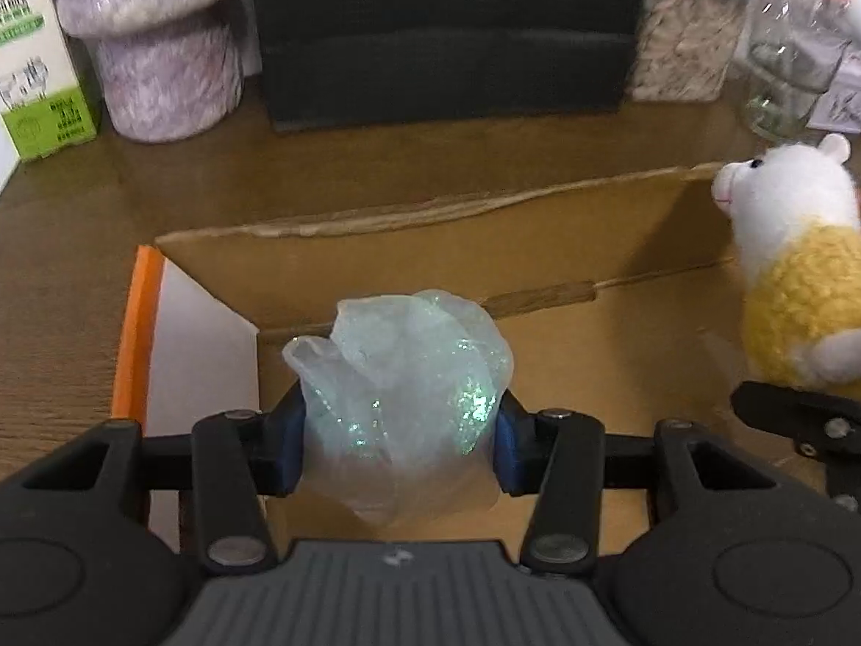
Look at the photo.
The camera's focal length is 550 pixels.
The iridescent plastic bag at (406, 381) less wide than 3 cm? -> no
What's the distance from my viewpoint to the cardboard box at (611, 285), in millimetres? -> 260
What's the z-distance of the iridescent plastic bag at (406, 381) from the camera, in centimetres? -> 12.3
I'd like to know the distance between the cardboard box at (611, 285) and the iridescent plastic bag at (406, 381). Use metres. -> 0.172
